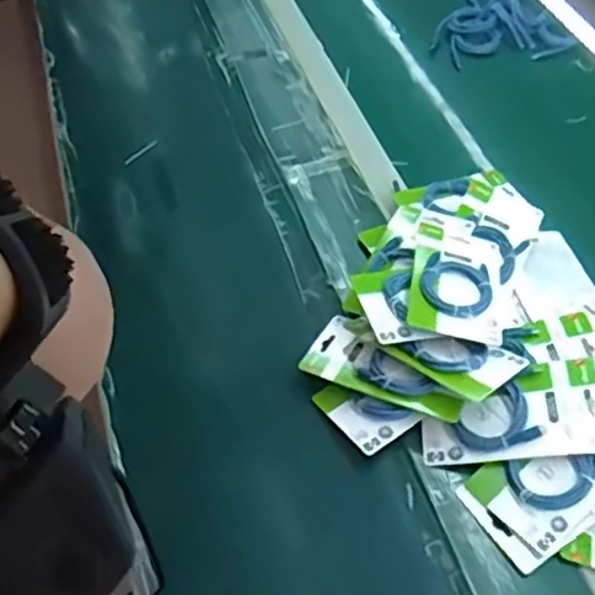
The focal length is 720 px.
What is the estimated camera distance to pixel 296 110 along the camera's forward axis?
3.490 feet

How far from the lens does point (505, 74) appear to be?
1149 millimetres

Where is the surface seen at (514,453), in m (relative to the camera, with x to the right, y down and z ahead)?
(0.213, 0.152, 0.722)

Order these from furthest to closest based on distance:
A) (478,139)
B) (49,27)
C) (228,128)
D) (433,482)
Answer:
1. (49,27)
2. (478,139)
3. (228,128)
4. (433,482)

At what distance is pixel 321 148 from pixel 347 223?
0.469 feet

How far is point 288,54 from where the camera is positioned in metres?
1.17

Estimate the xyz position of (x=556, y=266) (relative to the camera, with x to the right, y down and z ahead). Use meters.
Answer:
(0.310, -0.038, 0.881)

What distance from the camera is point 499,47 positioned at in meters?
1.16

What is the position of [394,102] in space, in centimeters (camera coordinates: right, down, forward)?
(14.6, -29.6, 109.8)

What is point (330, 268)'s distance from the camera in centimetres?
91.2

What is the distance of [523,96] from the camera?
1.12 meters

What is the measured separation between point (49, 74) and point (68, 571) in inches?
44.69

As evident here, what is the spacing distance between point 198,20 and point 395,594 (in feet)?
3.06

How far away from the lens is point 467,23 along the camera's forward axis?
3.902 feet

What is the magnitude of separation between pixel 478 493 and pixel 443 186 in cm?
40.2

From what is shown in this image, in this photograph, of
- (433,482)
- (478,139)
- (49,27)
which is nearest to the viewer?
(433,482)

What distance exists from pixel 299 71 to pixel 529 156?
37.5 cm

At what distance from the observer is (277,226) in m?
0.95

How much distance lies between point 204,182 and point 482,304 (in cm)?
40.9

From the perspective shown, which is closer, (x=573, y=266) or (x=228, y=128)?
(x=573, y=266)

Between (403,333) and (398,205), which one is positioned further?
(398,205)

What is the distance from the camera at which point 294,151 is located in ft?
3.35

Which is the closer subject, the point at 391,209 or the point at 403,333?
the point at 403,333
